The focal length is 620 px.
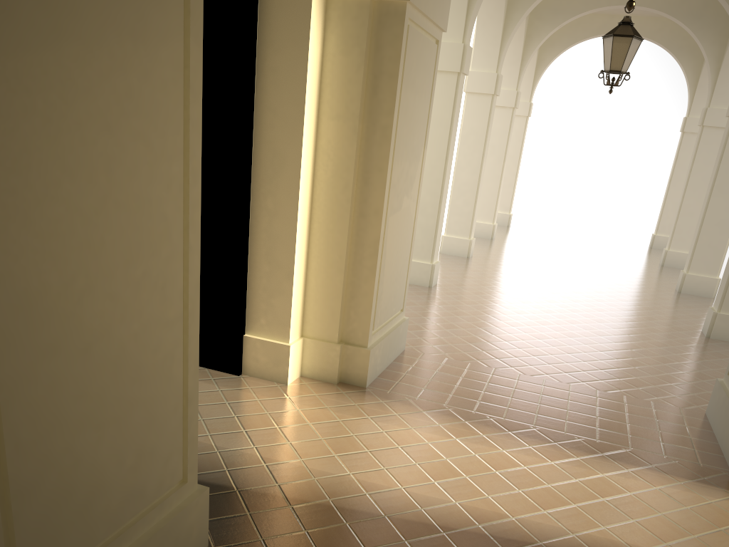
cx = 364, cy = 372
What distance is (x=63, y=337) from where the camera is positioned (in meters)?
2.43

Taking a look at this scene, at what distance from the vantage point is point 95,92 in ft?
7.61

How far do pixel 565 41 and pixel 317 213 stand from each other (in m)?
17.3

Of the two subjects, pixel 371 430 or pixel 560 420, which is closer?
pixel 371 430

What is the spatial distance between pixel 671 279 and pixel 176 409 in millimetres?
14620

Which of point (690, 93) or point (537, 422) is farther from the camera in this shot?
point (690, 93)

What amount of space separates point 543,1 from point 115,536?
57.8 feet

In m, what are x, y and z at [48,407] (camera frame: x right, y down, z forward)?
(-1.24, 0.14, 2.44)

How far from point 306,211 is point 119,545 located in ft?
12.6

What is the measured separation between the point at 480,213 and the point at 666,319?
8.27 metres

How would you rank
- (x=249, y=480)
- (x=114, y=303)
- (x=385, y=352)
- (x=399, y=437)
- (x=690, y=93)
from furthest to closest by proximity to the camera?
(x=690, y=93), (x=385, y=352), (x=399, y=437), (x=249, y=480), (x=114, y=303)

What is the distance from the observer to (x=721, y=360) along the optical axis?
8947mm

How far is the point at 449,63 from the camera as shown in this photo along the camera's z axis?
33.2 ft

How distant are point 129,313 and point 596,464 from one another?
167 inches

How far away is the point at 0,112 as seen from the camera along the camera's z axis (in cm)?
198

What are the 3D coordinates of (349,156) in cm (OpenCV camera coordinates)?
(-14, -202, 582)

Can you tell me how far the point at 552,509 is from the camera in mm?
4708

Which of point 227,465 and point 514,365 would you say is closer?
point 227,465

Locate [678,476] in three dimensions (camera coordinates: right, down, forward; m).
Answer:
(2.73, 0.90, 5.43)

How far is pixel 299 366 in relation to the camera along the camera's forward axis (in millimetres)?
6593

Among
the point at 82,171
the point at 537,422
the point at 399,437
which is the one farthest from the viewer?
the point at 537,422

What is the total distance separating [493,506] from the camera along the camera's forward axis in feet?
15.3

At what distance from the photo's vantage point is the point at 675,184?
19.6m
